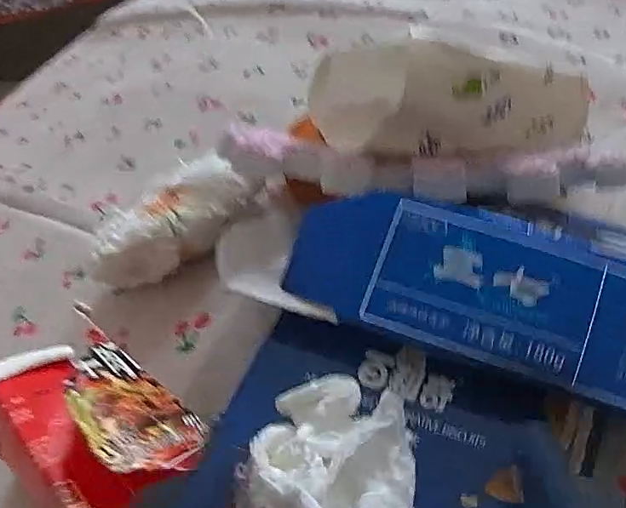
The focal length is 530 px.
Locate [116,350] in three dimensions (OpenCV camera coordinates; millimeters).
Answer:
(-60, 27, 148)

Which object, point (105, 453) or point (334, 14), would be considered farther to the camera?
point (334, 14)

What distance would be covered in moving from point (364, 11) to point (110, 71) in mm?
183

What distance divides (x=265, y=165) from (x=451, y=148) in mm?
59

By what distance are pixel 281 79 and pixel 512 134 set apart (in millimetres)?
163

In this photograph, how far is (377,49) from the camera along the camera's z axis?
15.4 centimetres

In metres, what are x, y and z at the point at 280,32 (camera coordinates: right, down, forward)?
(-0.024, -0.143, 0.319)

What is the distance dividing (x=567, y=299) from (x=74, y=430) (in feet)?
0.452

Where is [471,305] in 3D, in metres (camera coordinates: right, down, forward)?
(0.040, 0.013, 0.129)

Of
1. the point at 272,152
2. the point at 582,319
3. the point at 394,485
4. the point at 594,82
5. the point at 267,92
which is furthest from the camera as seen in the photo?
the point at 267,92

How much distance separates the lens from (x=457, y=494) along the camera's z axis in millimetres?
119

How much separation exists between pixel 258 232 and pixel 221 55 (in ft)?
0.622

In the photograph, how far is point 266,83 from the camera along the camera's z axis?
28.6 centimetres

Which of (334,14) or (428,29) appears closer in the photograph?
(428,29)

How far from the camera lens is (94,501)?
114mm

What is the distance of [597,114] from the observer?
22.4 centimetres

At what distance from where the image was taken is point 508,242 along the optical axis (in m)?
0.131

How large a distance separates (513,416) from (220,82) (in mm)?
248

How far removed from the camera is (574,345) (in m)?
0.117

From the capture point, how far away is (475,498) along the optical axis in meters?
0.118

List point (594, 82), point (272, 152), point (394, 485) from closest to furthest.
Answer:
point (394, 485)
point (272, 152)
point (594, 82)

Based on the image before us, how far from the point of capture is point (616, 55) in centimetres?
25.1

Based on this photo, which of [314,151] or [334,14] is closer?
[314,151]
